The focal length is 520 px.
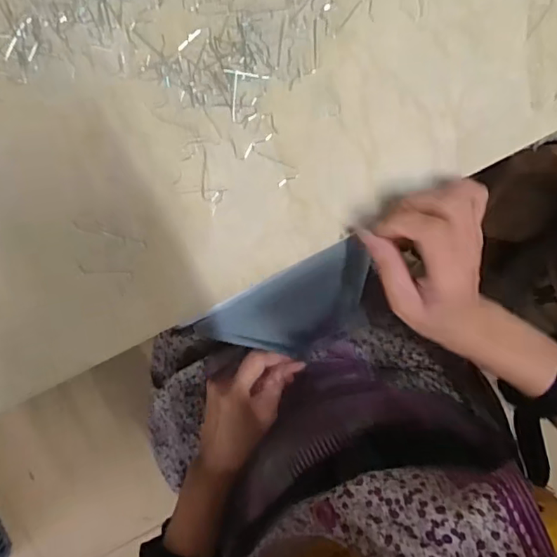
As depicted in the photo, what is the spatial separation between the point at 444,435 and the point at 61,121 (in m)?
0.384

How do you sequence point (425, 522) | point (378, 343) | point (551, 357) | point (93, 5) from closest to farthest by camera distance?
point (425, 522) < point (93, 5) < point (551, 357) < point (378, 343)

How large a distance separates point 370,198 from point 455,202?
0.191 ft

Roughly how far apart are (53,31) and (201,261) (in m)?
0.175

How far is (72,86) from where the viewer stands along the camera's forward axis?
335 mm

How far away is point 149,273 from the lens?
0.351 metres

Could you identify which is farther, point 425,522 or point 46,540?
point 46,540

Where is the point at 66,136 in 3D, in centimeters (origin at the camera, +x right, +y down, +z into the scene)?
(-13.6, -9.1, 33.5)

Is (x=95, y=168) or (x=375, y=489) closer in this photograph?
(x=375, y=489)

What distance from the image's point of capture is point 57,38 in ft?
1.100

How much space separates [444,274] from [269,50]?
0.183 metres

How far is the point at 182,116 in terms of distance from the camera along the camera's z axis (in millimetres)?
343

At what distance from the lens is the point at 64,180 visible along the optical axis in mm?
338

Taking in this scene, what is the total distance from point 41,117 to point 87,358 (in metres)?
0.161

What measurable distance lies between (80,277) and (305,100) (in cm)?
19.0

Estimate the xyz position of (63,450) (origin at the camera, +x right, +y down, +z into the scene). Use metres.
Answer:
(-0.442, 0.354, 1.083)

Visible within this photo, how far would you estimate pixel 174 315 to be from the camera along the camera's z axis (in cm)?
35.6

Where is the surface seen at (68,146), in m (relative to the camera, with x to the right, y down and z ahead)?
(-0.134, -0.085, 0.336)

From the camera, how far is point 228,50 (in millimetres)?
339

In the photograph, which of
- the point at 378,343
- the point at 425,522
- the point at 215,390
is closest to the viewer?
the point at 425,522

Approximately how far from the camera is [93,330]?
14.05 inches

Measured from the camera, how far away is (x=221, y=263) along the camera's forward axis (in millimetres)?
354

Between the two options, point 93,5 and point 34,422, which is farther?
point 34,422
